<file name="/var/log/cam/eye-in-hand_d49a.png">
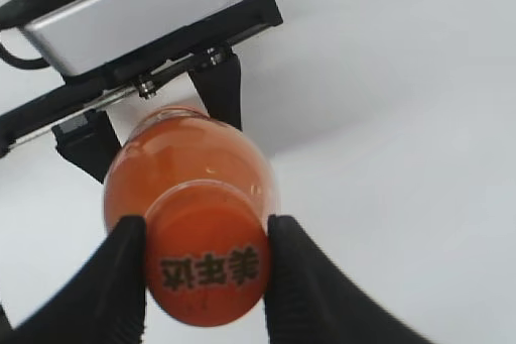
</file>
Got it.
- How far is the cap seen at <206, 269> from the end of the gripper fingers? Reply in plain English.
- Approximately 1.0 centimeters.
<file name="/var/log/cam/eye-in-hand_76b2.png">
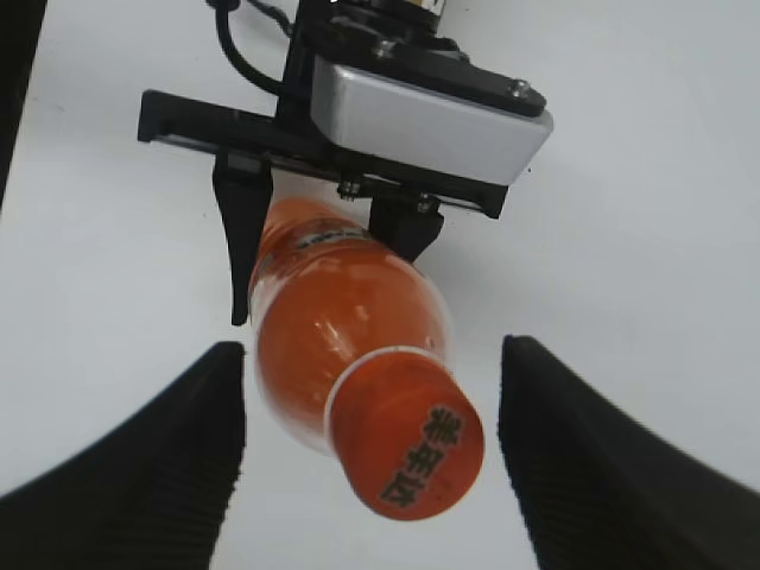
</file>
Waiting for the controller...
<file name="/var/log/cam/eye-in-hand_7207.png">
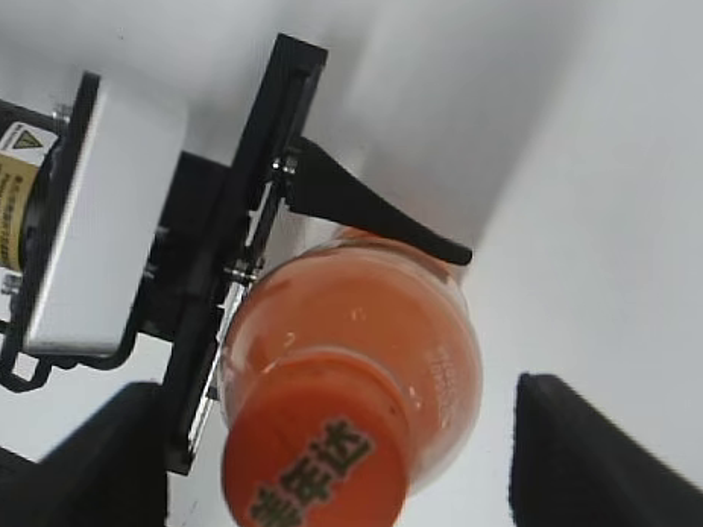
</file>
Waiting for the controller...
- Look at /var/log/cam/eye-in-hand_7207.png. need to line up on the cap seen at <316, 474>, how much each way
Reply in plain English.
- It needs 0.4 centimeters to the left and 0.0 centimeters down.
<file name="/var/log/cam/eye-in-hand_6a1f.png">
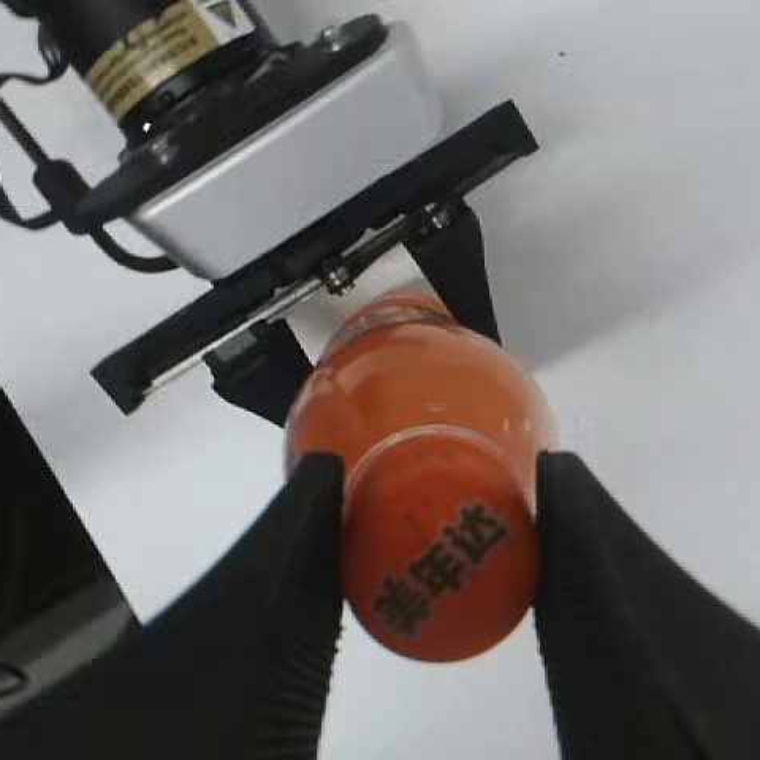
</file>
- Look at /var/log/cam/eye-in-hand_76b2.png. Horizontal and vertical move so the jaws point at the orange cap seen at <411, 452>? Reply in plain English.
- 0.6 centimeters to the right and 0.8 centimeters down, roughly.
